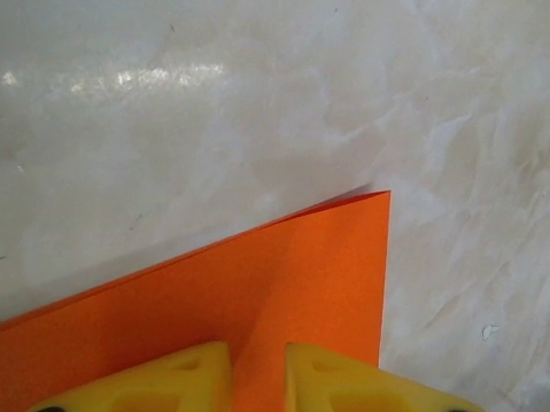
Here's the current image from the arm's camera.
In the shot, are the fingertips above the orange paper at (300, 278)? no
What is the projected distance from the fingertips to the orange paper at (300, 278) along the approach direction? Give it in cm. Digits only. 1.2
